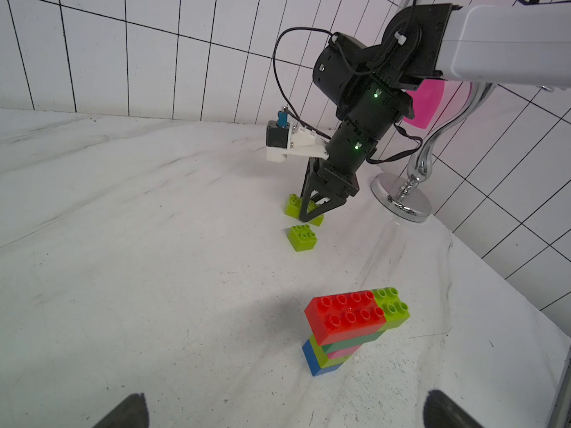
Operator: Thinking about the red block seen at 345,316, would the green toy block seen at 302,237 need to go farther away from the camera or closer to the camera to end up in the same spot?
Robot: Closer.
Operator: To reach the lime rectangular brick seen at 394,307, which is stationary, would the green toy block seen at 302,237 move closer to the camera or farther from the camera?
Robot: Closer.
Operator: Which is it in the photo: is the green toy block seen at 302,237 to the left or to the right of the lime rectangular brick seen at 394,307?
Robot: Left.
